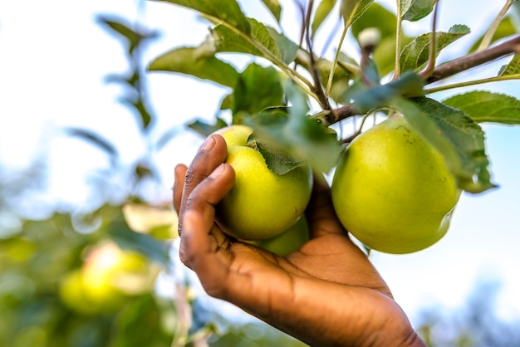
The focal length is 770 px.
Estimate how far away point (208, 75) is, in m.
0.57
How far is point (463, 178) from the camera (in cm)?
35.2
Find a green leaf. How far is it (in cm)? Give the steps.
Pixel: (451, 139)
Endpoints: (401, 98), (493, 187)
Apparent span = √((493 − 401)² + (187 − 98)²) = 128 px
True span ≈ 6.2 cm
Depth = focal length × true span ÷ apparent span = 770 × 6.2 ÷ 128 = 37.3 cm
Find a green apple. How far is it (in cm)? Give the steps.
Pixel: (393, 190)
Endpoints: (366, 130), (421, 248)
Apparent span = √((421 − 366)² + (248 − 130)²) = 130 px
True span ≈ 7.6 cm
Depth = focal length × true span ÷ apparent span = 770 × 7.6 ÷ 130 = 45.0 cm
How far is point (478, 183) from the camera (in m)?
0.36
